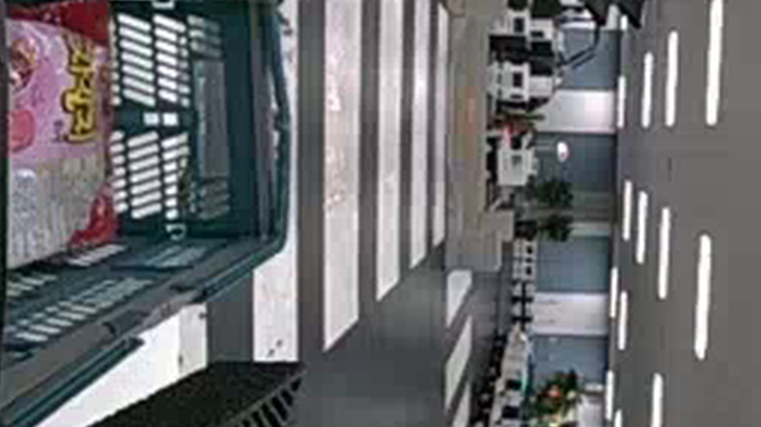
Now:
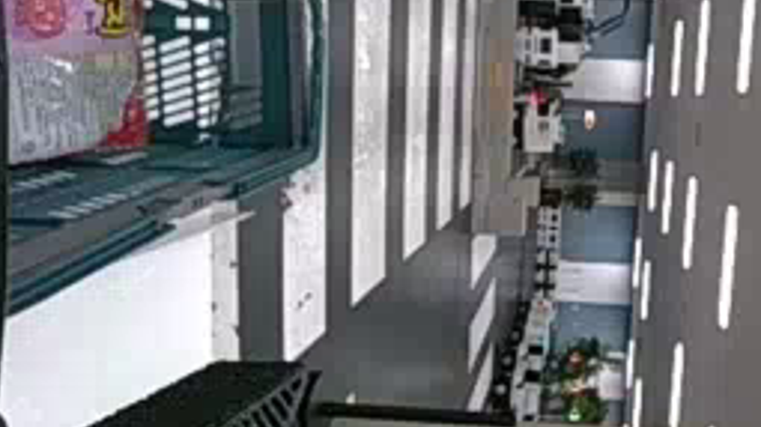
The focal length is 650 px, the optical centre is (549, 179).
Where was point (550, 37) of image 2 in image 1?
[522, 71]
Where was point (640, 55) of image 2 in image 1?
[611, 86]
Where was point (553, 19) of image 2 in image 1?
[524, 53]
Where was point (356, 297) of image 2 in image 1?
[329, 341]
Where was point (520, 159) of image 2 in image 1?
[494, 193]
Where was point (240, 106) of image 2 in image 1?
[208, 197]
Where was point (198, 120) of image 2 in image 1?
[166, 212]
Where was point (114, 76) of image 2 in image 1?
[81, 178]
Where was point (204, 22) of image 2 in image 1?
[172, 117]
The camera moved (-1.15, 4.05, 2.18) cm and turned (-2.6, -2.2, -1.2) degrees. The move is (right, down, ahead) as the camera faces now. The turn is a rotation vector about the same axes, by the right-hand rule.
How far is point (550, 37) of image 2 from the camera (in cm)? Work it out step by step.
In image 1: (522, 71)
Lens distortion: small
Without the rotation = (522, 71) rotated by (2.6, 2.2, 1.2) degrees = (549, 40)
Shift in y = 40 - 37 = 3 px, too small to triangulate
Depth ≈ 905.0 cm
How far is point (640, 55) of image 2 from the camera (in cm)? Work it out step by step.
In image 1: (611, 86)
Lens distortion: small
Without the rotation = (611, 86) rotated by (2.6, 2.2, 1.2) degrees = (639, 57)
Shift in y = 57 - 55 = 2 px, too small to triangulate
Depth ≈ 1379.8 cm
